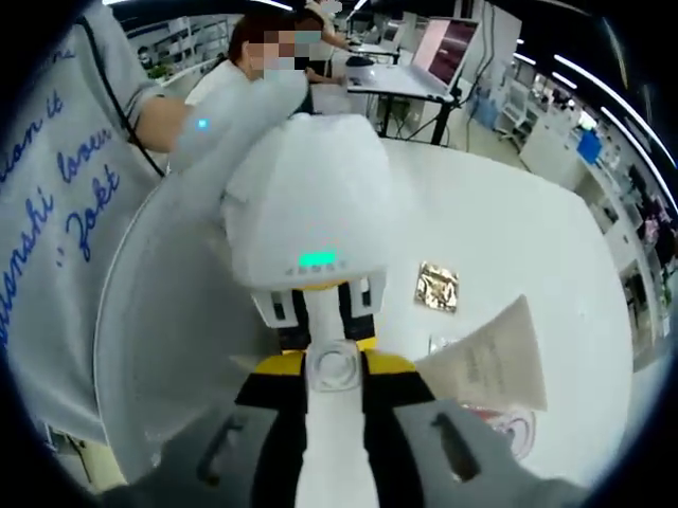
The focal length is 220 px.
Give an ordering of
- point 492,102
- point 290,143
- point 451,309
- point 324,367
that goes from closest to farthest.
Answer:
point 290,143 < point 324,367 < point 451,309 < point 492,102

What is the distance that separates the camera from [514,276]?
0.293 metres

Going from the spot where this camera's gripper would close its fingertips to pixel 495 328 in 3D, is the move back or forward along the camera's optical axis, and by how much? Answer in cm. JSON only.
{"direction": "back", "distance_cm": 3.6}

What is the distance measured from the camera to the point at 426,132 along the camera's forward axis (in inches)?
64.60

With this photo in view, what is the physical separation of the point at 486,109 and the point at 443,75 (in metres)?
2.960

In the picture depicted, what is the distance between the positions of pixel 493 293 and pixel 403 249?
164 mm

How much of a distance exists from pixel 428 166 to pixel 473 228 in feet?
0.575

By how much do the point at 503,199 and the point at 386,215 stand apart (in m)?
0.509

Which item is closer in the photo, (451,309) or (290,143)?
(290,143)

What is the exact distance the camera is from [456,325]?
254 mm

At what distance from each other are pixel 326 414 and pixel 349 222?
22.9cm

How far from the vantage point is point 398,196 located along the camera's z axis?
375 millimetres

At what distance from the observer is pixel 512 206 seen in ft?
1.272

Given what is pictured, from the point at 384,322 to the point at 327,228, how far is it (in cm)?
22.4

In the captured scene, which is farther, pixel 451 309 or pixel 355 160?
pixel 451 309

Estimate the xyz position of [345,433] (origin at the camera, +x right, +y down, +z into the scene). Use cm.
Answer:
(0.9, 19.8, 18.4)

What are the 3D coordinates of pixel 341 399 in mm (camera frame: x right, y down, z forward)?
(5, 162, 207)

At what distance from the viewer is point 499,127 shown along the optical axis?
217.9 cm

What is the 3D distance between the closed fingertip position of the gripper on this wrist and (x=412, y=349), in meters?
0.150

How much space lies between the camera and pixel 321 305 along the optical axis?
10.55 inches

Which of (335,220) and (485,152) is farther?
(485,152)

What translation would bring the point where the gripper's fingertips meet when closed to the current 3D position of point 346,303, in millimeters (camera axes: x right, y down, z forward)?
(-5, -20, 26)

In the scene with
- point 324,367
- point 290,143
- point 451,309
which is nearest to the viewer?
point 290,143

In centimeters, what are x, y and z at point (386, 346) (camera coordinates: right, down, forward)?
(5.7, 11.1, 24.2)

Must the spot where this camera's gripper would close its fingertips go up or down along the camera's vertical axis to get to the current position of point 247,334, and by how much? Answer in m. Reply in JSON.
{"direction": "down", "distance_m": 0.045}

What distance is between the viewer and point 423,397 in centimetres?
6.0

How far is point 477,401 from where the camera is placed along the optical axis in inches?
3.64
